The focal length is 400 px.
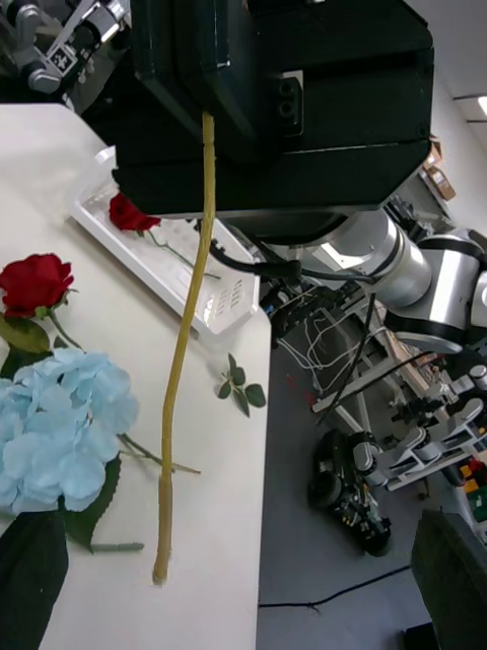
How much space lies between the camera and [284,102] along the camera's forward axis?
128mm

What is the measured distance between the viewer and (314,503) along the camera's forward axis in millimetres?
2165

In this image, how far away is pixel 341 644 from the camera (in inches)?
67.63

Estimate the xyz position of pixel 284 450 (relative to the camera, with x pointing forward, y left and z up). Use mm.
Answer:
(2303, -251, -725)

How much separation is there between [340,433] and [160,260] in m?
2.16

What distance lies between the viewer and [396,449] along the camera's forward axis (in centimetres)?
229.1

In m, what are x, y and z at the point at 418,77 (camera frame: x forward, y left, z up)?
(0.125, -0.056, 0.079)

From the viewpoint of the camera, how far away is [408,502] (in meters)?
3.31

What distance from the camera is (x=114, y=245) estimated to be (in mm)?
650

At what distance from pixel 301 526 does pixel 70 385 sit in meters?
1.95

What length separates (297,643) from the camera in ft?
5.06

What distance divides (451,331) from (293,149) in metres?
0.34

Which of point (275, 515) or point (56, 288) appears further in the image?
point (275, 515)

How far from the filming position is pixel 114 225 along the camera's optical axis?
0.73 meters

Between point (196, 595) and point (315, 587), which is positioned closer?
point (196, 595)

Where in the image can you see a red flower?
[131,212]

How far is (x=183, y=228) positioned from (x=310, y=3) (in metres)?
0.78
